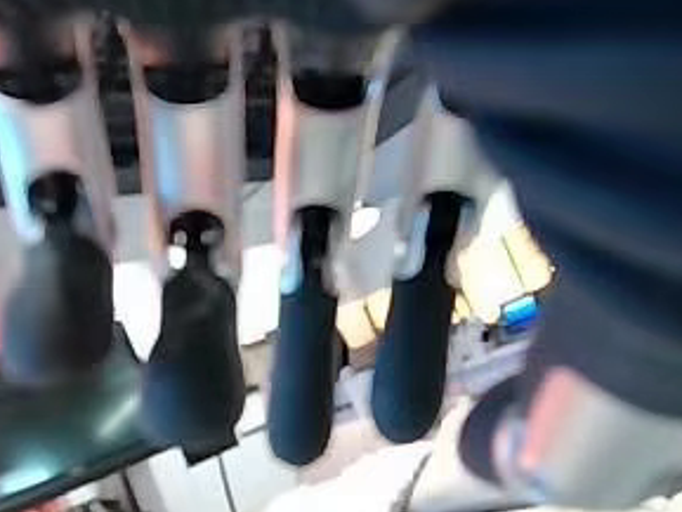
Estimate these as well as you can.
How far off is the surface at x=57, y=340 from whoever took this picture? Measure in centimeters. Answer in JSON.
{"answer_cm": 9.1}
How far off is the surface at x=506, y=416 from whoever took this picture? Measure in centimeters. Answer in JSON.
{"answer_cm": 13.2}
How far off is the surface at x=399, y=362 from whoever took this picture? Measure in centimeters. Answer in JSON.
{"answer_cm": 10.2}
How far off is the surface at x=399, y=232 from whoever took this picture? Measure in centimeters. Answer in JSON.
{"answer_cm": 11.1}
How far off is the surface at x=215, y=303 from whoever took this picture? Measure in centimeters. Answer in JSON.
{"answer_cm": 10.5}
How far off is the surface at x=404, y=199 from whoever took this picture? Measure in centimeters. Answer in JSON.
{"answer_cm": 10.9}
